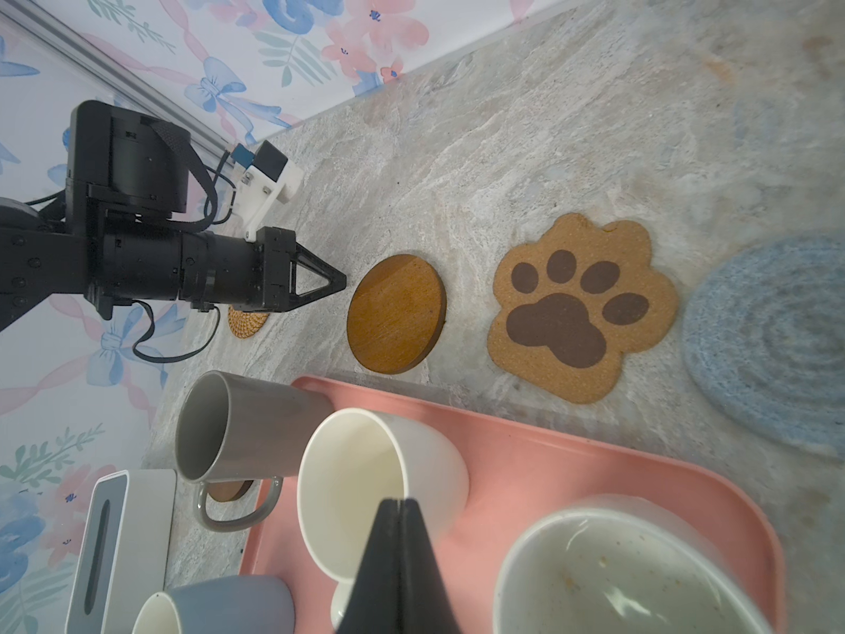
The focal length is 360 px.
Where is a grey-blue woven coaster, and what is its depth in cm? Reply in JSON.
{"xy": [816, 347], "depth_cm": 17.4}
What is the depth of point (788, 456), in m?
0.17
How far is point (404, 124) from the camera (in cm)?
41.4
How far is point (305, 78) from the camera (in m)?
0.52
